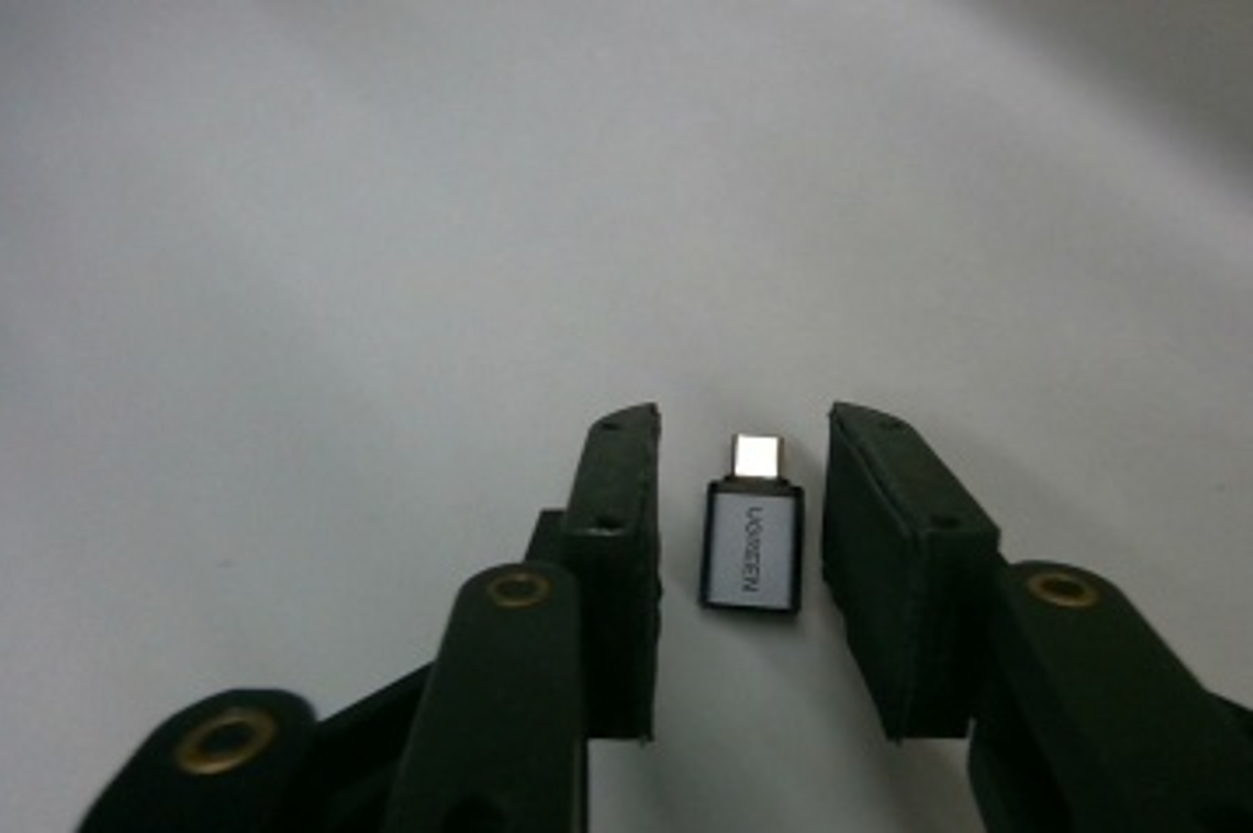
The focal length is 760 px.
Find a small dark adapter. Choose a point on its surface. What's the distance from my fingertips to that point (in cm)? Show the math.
Where the fingertips would meet: pixel (737, 464), depth ~ 11.2 cm
Small dark adapter: pixel (754, 512), depth ~ 11.2 cm
Ahead = object depth - fingertip depth = 11.2 - 11.2 = 0.0 cm
Right of the fingertips ~ 0.2 cm
Down from the fingertips ~ 0.7 cm
Total distance = sqrt(ahead**2 + right**2 + down**2) = sqrt(0.0**2 + 0.2**2 + 0.7**2) = 0.7 cm
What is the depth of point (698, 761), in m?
0.10
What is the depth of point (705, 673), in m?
0.11
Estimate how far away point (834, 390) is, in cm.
12.2
